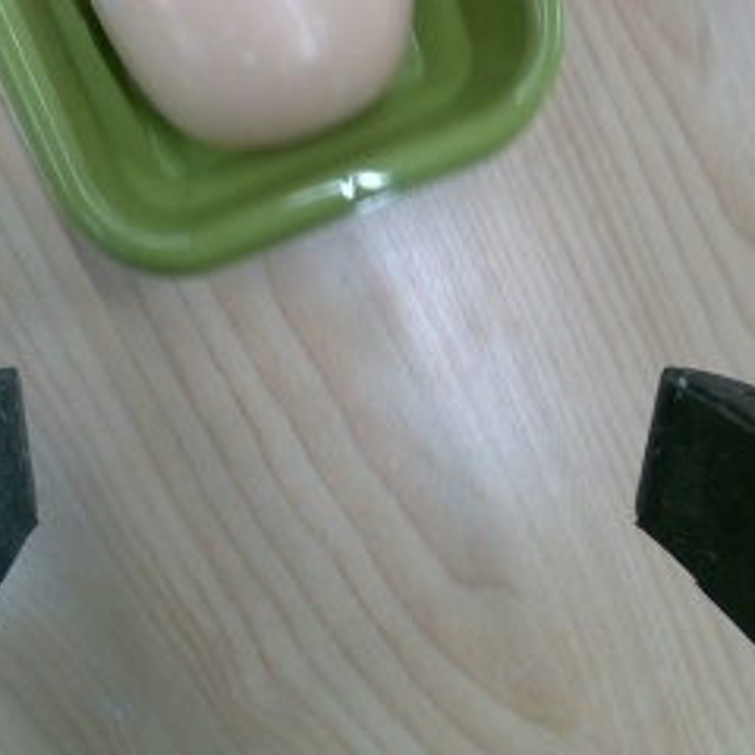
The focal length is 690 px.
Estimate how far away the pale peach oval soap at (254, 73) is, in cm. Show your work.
Physical span ≈ 4.5 cm
Endpoints: (130, 73), (391, 73)
Apparent span = 391 - 130 = 261 px
Distance = focal length * physical span / apparent span = 690 * 4.5 / 261 = 11.9 cm
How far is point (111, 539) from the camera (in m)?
0.164
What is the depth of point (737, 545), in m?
0.077
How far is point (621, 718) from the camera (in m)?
0.193
